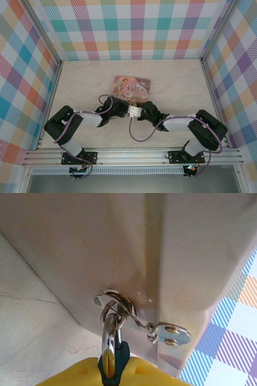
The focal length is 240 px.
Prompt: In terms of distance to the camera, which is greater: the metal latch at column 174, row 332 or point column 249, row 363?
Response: point column 249, row 363

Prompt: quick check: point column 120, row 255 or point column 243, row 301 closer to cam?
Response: point column 120, row 255

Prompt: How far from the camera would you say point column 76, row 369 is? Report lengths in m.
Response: 0.079 m

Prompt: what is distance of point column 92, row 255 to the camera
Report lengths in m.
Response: 0.080 m

